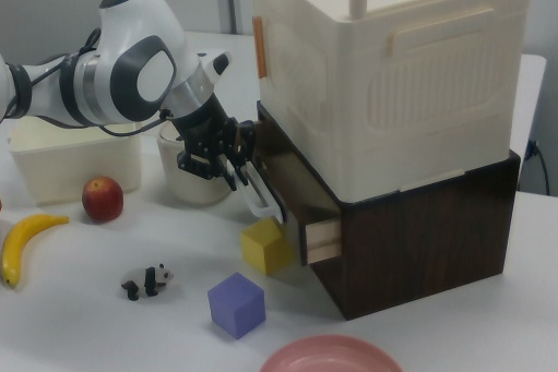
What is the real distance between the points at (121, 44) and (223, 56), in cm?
18.7
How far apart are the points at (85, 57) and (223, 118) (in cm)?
22.3
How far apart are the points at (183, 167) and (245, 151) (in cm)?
9.5
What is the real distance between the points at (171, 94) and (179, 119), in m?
0.056
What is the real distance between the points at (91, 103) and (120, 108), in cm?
4.2
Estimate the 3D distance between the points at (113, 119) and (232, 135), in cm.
22.1
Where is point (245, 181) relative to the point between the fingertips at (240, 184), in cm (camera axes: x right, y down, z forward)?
0.6, -0.5, -1.7
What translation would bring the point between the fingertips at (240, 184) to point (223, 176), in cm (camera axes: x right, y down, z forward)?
-2.8, -1.3, -3.0
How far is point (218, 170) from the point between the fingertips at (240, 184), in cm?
5.6
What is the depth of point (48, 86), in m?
0.836
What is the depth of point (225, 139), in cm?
97.7
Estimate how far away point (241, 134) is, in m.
0.985
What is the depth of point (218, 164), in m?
0.997
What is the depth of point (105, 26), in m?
0.813
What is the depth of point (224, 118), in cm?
95.1
